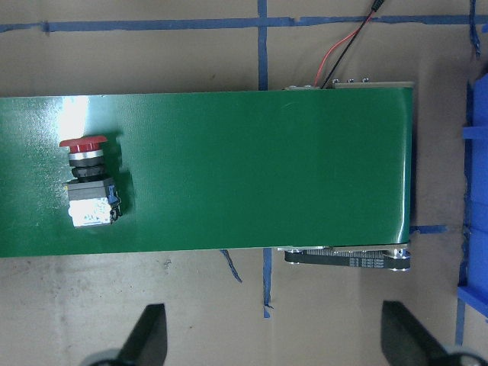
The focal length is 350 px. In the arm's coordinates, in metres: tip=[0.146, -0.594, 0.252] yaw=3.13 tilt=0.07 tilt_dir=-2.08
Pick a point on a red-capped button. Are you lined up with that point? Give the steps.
Red-capped button: pixel (85, 144)
Spot straight below the gripper: (252, 233)
Offset right in the image ≈ -0.148 m
Offset up in the image ≈ 0.087 m
Image right, in the arm's axes = (cos(yaw), sin(yaw)) = (cos(3.13), sin(3.13)) = (-1.000, 0.012)
Image up, in the arm's axes = (-sin(yaw), cos(yaw)) = (-0.012, -1.000)
Move = offset right · image right + offset up · image up = -0.148 · (-1.000, 0.012) + 0.087 · (-0.012, -1.000) = (0.147, -0.089) m
Goal = tip + move = (0.146, -0.594) + (0.147, -0.089) = (0.293, -0.683) m
Distance to move = √(0.147² + (-0.089)²) = 0.172 m
Lined up (within 0.02 m)? 0.172 ≥ 0.02, so no
